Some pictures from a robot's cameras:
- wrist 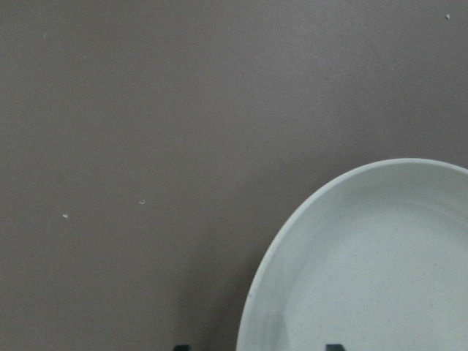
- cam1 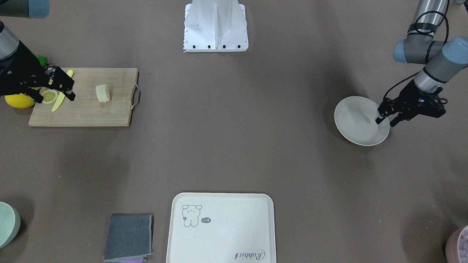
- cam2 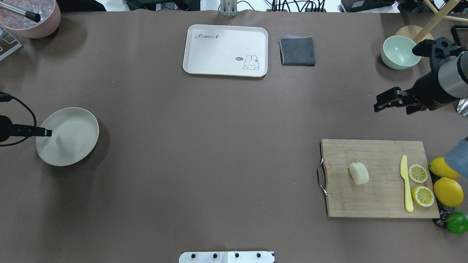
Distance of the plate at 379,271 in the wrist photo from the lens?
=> Around 0.180 meters
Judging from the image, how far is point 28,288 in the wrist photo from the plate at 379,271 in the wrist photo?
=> Around 0.173 meters
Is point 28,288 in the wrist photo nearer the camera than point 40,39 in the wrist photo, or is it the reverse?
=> Point 28,288 in the wrist photo
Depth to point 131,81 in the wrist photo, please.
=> Around 0.190 meters
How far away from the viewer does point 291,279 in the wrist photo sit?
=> Around 0.162 meters
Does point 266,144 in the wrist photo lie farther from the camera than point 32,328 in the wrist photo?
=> Yes
